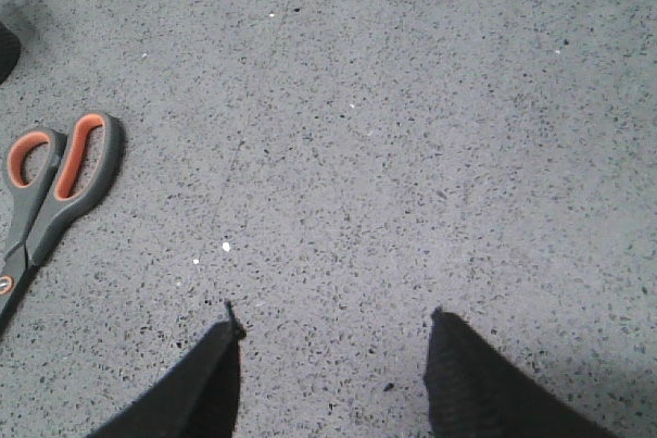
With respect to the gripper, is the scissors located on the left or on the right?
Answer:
left
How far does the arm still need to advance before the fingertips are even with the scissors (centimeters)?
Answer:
19.8 centimetres
